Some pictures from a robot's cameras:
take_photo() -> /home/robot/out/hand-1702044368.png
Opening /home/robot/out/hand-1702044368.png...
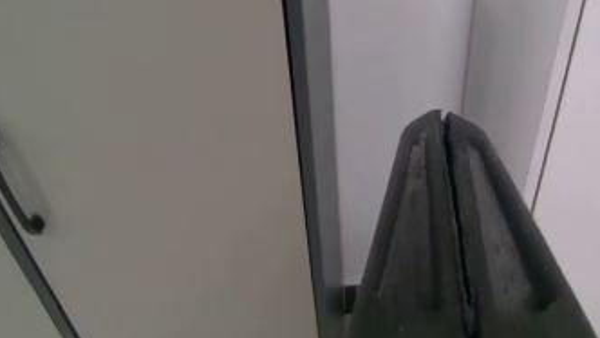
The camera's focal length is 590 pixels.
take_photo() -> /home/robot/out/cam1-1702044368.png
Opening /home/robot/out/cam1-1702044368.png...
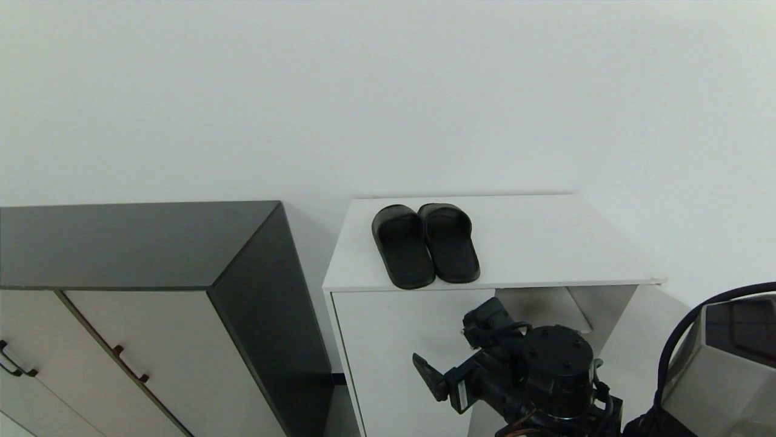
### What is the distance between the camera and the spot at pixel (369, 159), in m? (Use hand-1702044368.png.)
about 0.72 meters

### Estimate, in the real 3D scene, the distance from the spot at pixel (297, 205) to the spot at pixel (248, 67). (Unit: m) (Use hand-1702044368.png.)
about 0.12 meters

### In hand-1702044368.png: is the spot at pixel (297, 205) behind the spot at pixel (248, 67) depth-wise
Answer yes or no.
yes

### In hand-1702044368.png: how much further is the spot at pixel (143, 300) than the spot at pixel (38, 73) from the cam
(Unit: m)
about 0.15 meters

